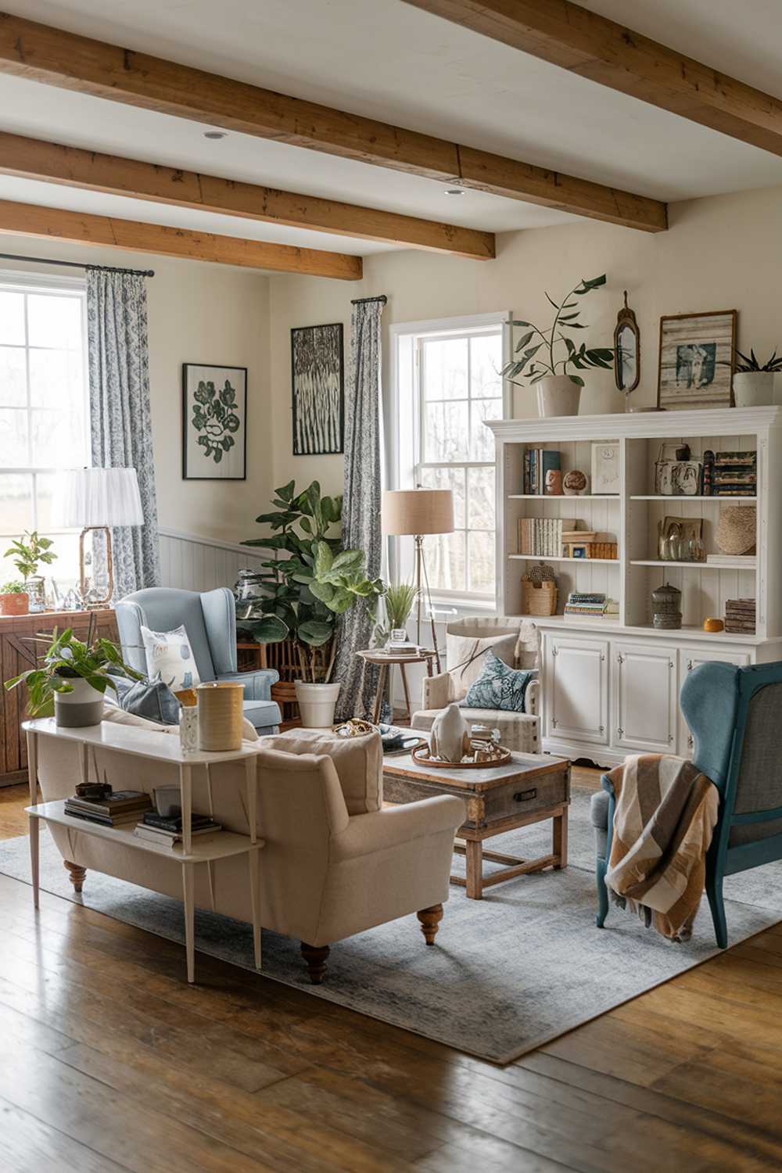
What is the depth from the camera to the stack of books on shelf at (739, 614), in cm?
657.8
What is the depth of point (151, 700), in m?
5.086
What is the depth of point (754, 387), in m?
6.441
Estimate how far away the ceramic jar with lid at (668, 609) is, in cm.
689.5
